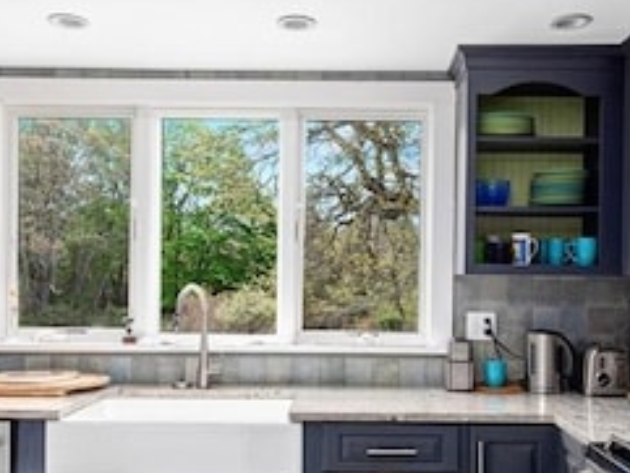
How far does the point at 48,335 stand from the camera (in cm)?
370

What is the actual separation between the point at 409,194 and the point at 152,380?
136 centimetres

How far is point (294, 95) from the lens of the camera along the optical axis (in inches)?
144

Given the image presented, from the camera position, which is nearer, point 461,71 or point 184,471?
point 184,471

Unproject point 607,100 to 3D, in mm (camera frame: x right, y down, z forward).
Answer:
(1141, -525, 3277)

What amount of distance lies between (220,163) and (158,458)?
4.57 feet

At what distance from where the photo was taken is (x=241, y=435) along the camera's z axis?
2.85m

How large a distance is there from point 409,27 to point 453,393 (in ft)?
4.61

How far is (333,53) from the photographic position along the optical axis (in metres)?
3.38

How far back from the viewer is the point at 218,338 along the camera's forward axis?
3674mm

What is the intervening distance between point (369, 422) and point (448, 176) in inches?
48.0

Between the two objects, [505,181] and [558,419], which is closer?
[558,419]

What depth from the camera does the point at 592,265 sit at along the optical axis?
3.27 metres

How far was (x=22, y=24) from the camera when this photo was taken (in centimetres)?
310

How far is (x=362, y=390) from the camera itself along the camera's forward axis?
11.3ft

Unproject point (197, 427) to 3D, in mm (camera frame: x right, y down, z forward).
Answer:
(-395, 649, 2859)

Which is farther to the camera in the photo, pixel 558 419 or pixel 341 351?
pixel 341 351

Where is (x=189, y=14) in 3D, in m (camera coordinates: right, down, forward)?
(-0.42, -0.75, 2.92)

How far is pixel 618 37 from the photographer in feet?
10.3

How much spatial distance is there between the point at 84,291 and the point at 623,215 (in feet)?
7.44

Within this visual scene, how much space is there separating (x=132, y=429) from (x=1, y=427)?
17.6 inches
